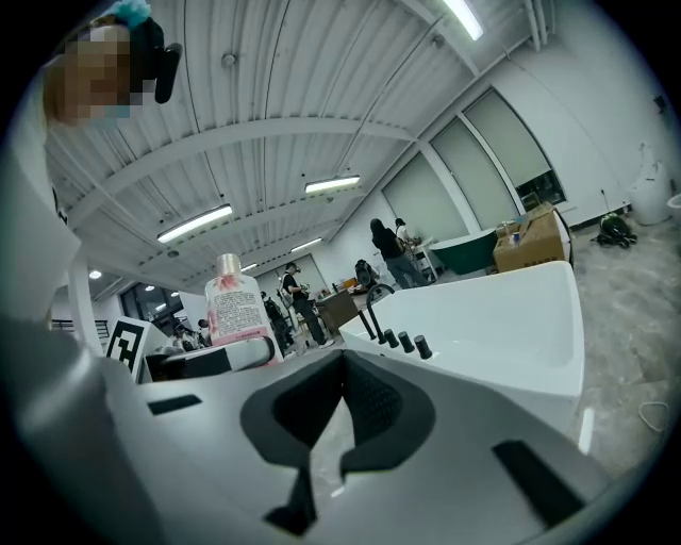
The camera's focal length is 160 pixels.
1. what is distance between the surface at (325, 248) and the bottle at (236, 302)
5.76 m
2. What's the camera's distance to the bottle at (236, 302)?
0.15 m
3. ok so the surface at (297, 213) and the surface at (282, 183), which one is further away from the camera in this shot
The surface at (297, 213)
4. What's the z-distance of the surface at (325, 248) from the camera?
5.82 m
